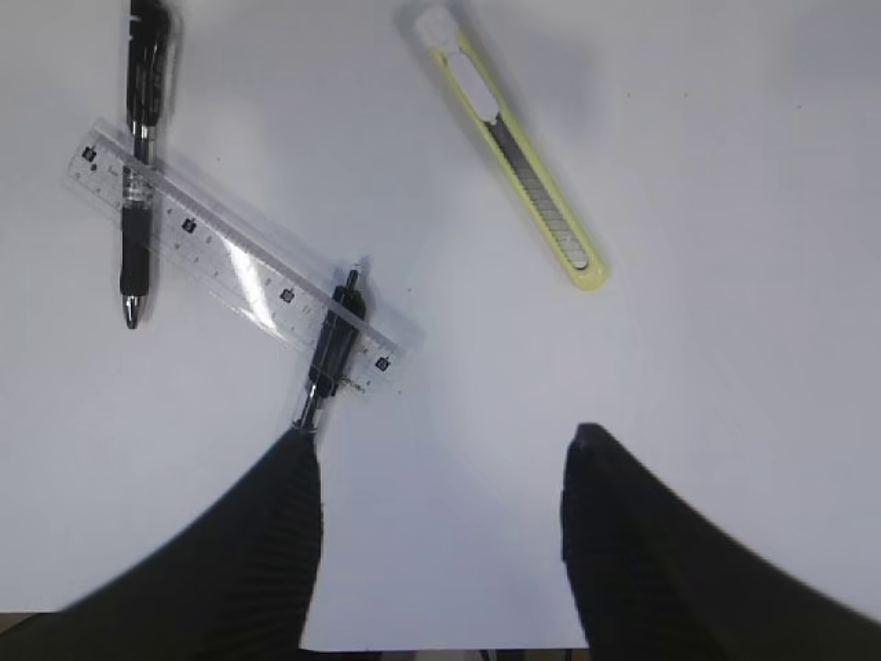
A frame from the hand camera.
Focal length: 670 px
Please indicate whether the yellow knife at column 515, row 167 is to the right or left of the gripper jaws in the image. Return JSON. Answer: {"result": "right"}
Hey, if I nudge the gripper 0.3 m forward, are the fingertips going to end up short of the yellow knife at column 515, row 167? Return JSON. Answer: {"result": false}
Moving the ruler at column 233, row 270 horizontally to reach the yellow knife at column 515, row 167: right or left? Return JSON. Answer: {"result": "right"}
is the yellow knife at column 515, row 167 down or up from the ruler at column 233, row 270 in the photo? one word answer
Return JSON. Answer: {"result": "up"}
If the gripper were moved 0.13 m forward, would its fingertips pass beyond the ruler at column 233, row 270? Return JSON. Answer: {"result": false}
